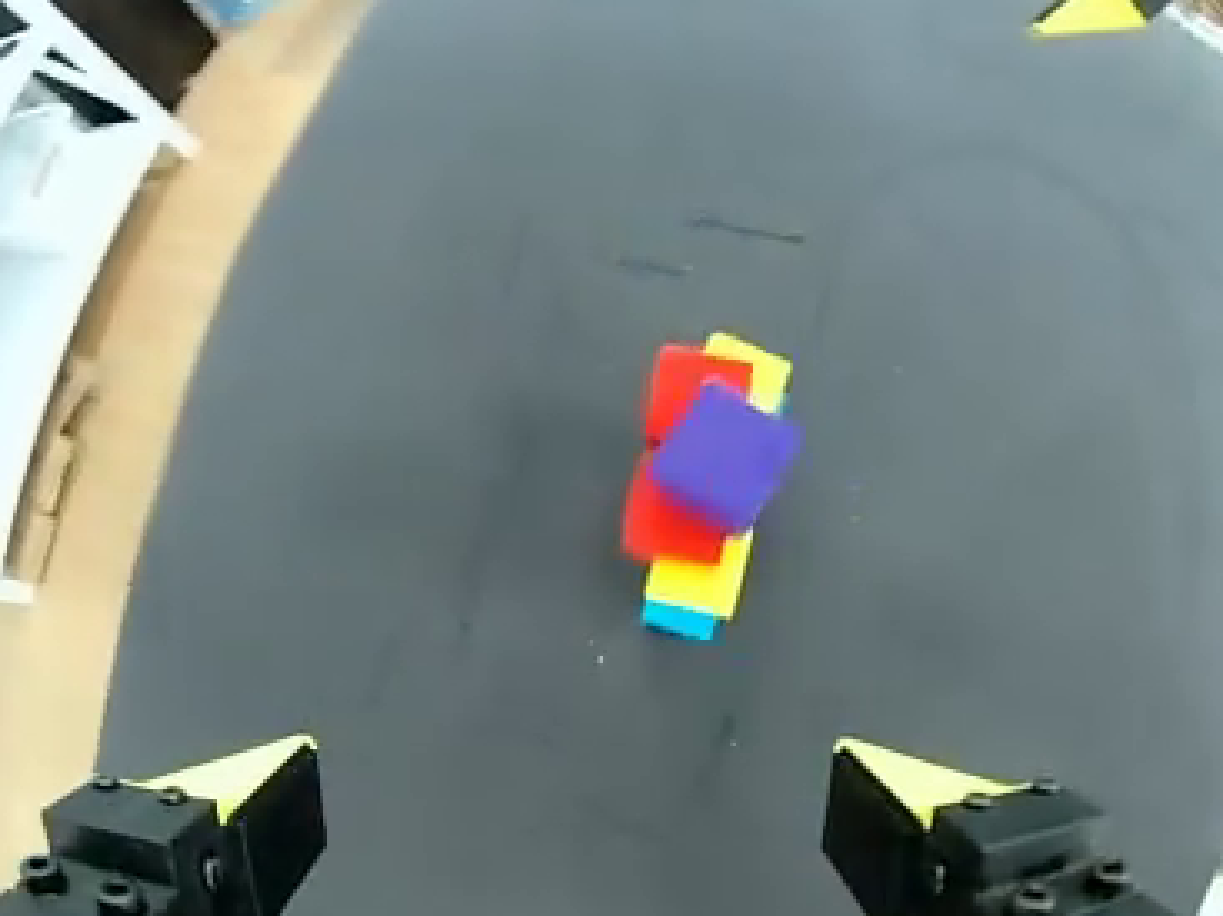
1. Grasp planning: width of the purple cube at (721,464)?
3.2 cm
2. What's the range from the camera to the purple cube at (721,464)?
18.9 cm
